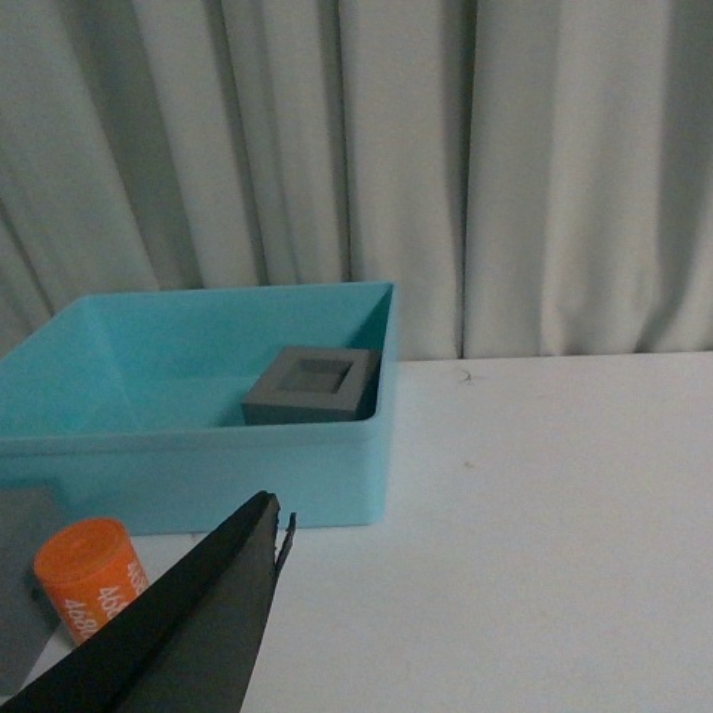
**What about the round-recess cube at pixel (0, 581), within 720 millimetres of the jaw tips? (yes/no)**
Yes

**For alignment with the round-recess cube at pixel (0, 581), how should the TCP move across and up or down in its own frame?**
The in-plane displacement from the gripper axis to the round-recess cube at pixel (0, 581) amounts to 0.261 metres left and 0.204 metres down.

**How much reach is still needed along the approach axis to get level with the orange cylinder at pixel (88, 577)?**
Something like 0.141 metres.

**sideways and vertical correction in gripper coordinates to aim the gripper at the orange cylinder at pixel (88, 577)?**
The in-plane displacement from the gripper axis to the orange cylinder at pixel (88, 577) amounts to 0.203 metres left and 0.190 metres down.

